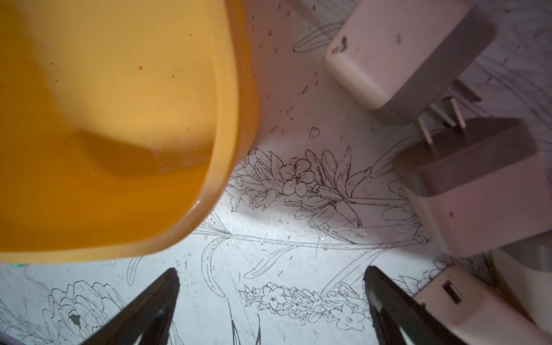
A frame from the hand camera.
**Do we move right or left to line up with the yellow tray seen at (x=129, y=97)?**
left

**Where is the yellow tray vertically relative to where my hand is pointing, in the wrist camera image? [centimeters]**
up: 7.1 centimeters

**What is the distance between the camera and the yellow tray? [centimeters]**
12.8 centimeters

